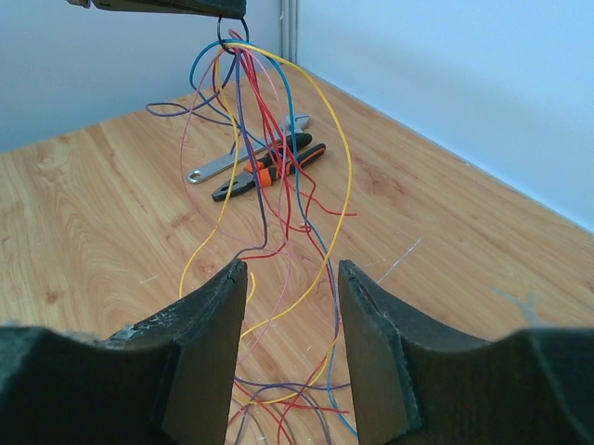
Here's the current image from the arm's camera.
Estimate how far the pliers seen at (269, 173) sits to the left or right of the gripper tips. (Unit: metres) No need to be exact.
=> Should be 0.03 metres left.
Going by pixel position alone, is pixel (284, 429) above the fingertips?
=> No.
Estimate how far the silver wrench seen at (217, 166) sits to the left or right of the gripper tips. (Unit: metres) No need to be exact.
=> Should be 0.11 metres left.
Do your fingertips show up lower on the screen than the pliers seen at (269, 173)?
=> Yes.
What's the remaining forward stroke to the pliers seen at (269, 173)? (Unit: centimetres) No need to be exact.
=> Approximately 31 centimetres.
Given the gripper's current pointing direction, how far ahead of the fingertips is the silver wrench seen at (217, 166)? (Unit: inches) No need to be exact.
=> 13 inches from the fingertips.
